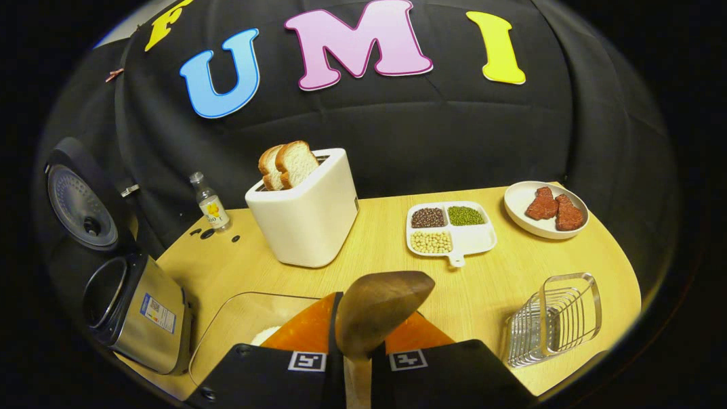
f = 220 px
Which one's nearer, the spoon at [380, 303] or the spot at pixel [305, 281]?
The spoon at [380, 303].
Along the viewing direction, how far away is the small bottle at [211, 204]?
About 18.0 inches.
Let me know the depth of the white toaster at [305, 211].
About 11.4 inches.
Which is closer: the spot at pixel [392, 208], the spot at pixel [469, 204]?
The spot at pixel [469, 204].
